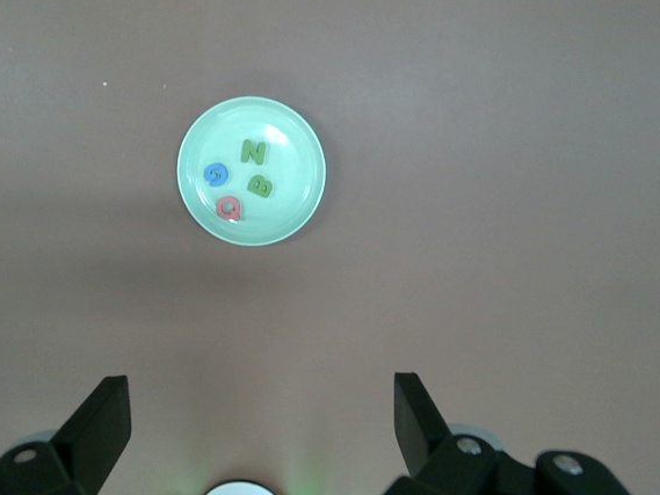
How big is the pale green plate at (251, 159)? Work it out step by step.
True size ≈ 19.8 cm
Edges: (251, 97), (251, 245)
Size in pixels = 245 - 97 = 148 px
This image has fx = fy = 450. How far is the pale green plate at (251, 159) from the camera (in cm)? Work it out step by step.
Distance from the camera = focal length · true size / size in pixels = 450 · 19.8 / 148 = 60.2 cm
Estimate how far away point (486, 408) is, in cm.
67.2
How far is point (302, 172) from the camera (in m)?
0.618
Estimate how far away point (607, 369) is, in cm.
65.8
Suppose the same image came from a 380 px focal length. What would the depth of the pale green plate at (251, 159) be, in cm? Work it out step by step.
Distance from the camera = focal length · true size / size in pixels = 380 · 19.8 / 148 = 50.8 cm
